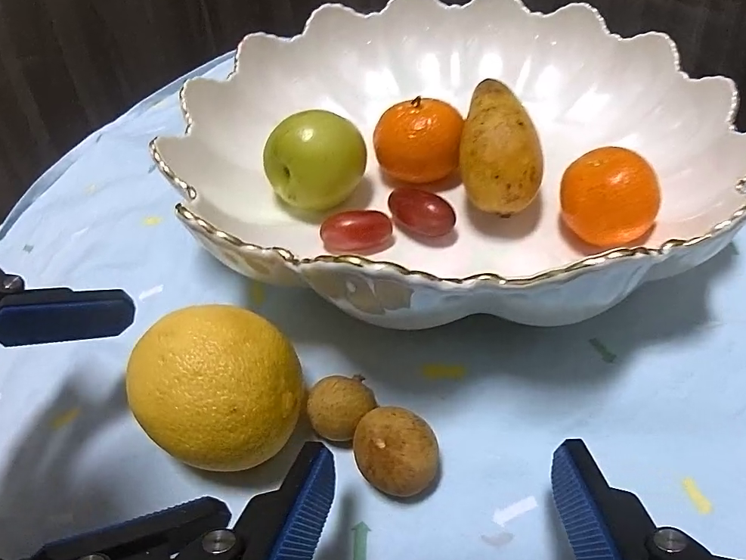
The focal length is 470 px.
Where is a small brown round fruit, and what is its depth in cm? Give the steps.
Location: (395, 446)
Edge pixels: (396, 407), (396, 496)
Span in the image = 496 − 407 = 89 px
Physical span ≈ 2.6 cm
Depth = focal length × physical span ÷ span in the image = 470 × 2.6 ÷ 89 = 13.7 cm
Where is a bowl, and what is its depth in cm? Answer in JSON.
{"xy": [592, 87], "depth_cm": 25.5}
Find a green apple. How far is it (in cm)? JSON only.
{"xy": [315, 155], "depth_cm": 18.3}
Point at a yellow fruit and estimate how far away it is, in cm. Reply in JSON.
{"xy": [215, 387], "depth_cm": 11.4}
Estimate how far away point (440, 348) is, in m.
0.17
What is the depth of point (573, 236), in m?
0.20
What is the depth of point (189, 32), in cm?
71.9
